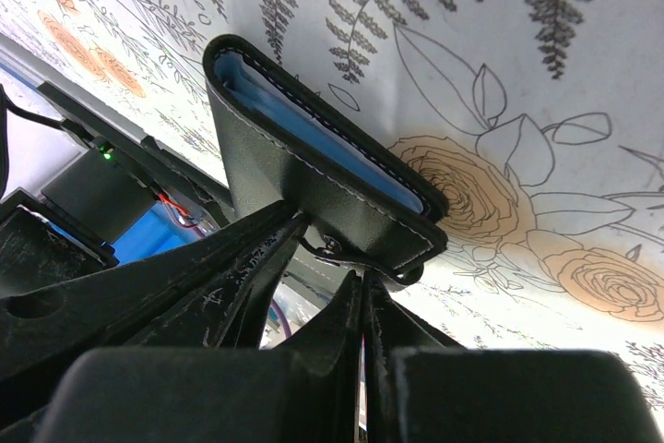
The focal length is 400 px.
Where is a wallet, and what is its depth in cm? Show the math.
Position in the image: (301, 157)
Edge pixels: (209, 102), (422, 267)
Size in the image = sqrt((422 - 209)^2 + (267 - 102)^2) = 269 px
Real size ≈ 7.6 cm
Depth = focal length * real size / size in the image = 400 * 7.6 / 269 = 11.3 cm
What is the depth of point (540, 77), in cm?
6.1
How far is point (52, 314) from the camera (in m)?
0.079
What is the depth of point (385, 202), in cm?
10.3
